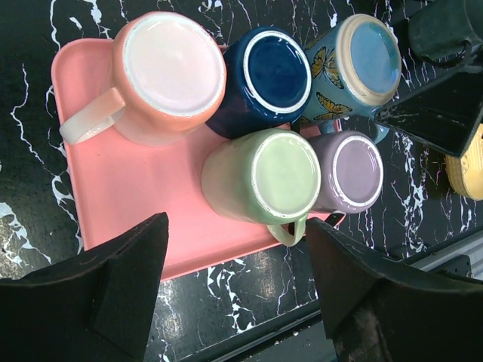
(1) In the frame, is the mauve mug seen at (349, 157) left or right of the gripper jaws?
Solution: Right
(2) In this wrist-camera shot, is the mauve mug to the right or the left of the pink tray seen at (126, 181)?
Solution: Right
